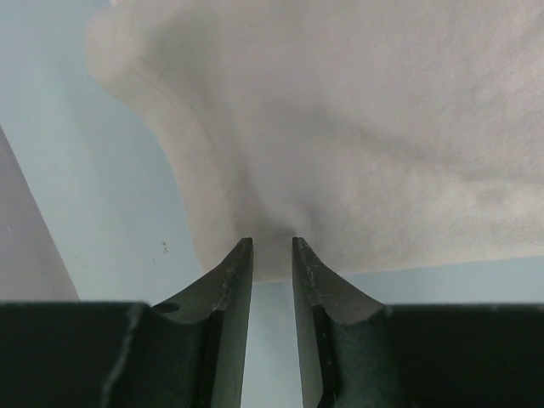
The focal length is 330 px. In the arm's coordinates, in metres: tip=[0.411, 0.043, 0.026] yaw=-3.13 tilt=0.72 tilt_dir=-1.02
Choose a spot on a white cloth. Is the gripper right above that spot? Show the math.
White cloth: at (357, 127)
Spot straight below the gripper: (279, 235)
Gap right in the picture ≈ 0.035 m
Gap up in the picture ≈ 0.052 m
Picture right, in the arm's axes = (cos(yaw), sin(yaw)) = (cos(-3.13), sin(-3.13)) = (-1.000, -0.012)
Picture up, in the arm's axes = (-sin(yaw), cos(yaw)) = (0.012, -1.000)
Move = gap right · picture right + gap up · picture up = 0.035 · (-1.000, -0.012) + 0.052 · (0.012, -1.000) = (-0.034, -0.052) m
Target = tip + move = (0.411, 0.043) + (-0.034, -0.052) = (0.377, -0.009) m
Length of the move = √((-0.034)² + (-0.052)²) = 0.062 m
Lined up (within 0.02 m)? 0.062 ≥ 0.02, so no
